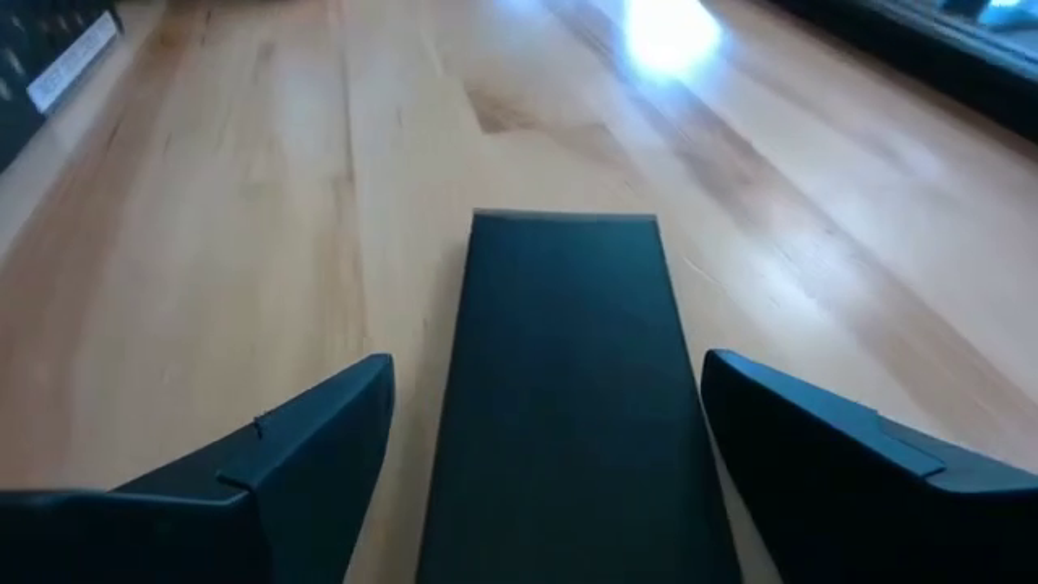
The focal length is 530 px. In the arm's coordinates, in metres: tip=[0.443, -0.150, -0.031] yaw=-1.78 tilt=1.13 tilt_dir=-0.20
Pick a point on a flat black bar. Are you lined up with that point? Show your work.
Flat black bar: pixel (566, 325)
Going straight down, the gripper lands at: (568, 382)
Offset right in the image ~ -0.001 m
Offset up in the image ~ 0.008 m
Image right, in the arm's axes = (cos(yaw), sin(yaw)) = (cos(-1.78), sin(-1.78)) = (-0.208, -0.978)
Image up, in the arm's axes = (-sin(yaw), cos(yaw)) = (0.978, -0.208)
Move = offset right * image right + offset up * image up = -0.001 * (-0.208, -0.978) + 0.008 * (0.978, -0.208) = (0.008, -0.001) m
Target = tip + move = (0.443, -0.150) + (0.008, -0.001) = (0.451, -0.151) m
Length of the move = sqrt(0.008**2 + (-0.001)**2) = 0.008 m
Lined up (within 0.02 m)? 0.008 < 0.02, so yes
